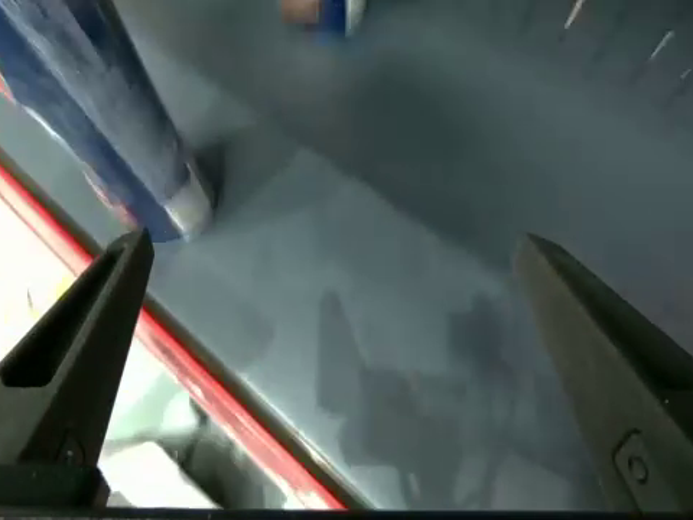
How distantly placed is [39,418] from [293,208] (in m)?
0.265

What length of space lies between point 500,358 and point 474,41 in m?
0.246

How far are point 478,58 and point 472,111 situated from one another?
0.050m

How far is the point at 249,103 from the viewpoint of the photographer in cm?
36.0

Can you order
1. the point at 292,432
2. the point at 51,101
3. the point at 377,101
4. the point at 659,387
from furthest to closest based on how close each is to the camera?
the point at 377,101 → the point at 292,432 → the point at 51,101 → the point at 659,387

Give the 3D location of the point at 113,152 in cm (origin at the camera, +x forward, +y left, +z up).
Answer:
(19.6, 10.2, 4.7)

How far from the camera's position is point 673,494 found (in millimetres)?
75

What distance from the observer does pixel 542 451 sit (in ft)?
0.855

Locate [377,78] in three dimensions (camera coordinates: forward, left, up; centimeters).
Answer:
(36.9, -2.2, 14.0)

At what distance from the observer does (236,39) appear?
384mm

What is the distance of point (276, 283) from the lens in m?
0.301

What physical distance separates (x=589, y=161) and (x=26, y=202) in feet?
1.267

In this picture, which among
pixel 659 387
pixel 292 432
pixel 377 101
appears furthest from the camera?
pixel 377 101

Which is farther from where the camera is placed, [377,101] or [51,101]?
[377,101]

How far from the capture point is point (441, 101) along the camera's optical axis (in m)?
0.358

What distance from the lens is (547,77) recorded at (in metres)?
0.361

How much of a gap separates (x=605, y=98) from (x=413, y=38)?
0.147 meters

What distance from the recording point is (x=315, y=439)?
26.3cm

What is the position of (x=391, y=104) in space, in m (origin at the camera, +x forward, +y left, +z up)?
(0.358, -0.032, 0.116)

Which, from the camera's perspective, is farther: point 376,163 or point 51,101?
point 376,163

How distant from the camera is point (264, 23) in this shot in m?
0.392

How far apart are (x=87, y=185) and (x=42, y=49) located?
189mm

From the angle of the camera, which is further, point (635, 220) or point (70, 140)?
point (635, 220)
